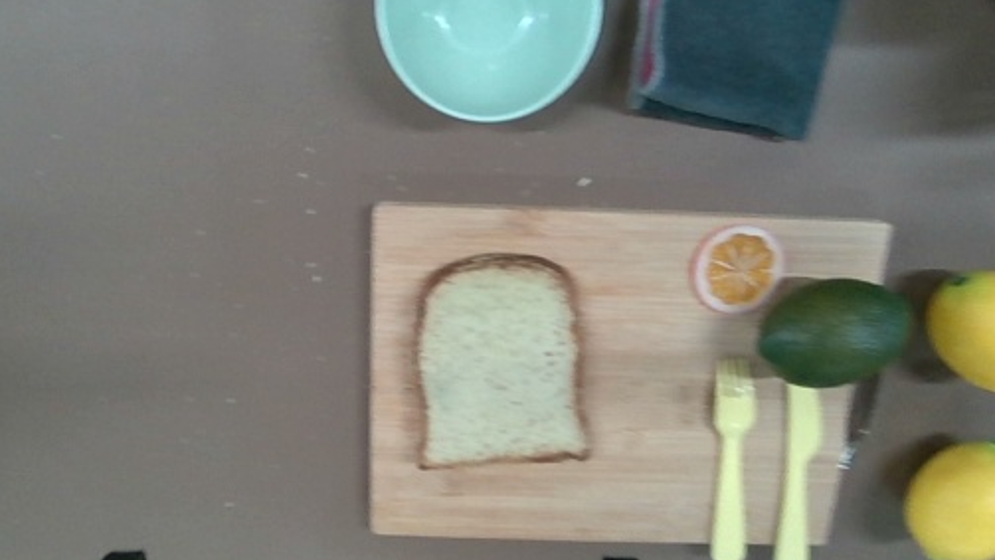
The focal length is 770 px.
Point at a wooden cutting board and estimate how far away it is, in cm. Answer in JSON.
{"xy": [653, 343], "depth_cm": 50.6}
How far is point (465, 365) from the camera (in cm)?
50.8
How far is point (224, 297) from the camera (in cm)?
51.3
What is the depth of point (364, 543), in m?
0.567
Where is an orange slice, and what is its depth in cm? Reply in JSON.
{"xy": [736, 268], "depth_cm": 48.6}
